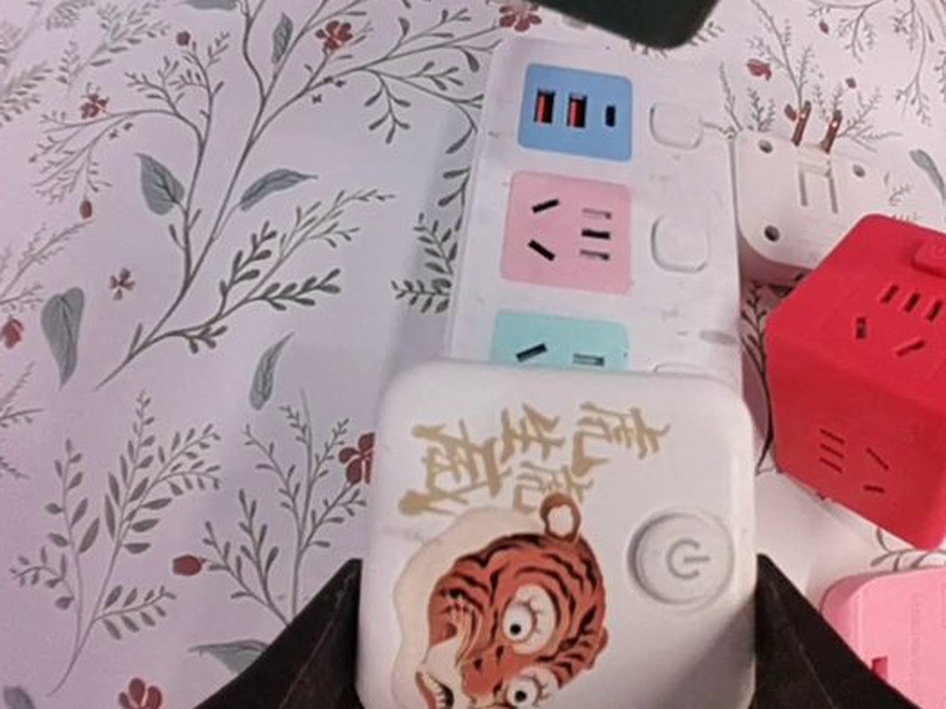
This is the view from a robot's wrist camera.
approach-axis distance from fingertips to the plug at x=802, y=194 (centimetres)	13.2
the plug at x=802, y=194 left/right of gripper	right
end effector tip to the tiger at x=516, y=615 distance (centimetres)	2.3
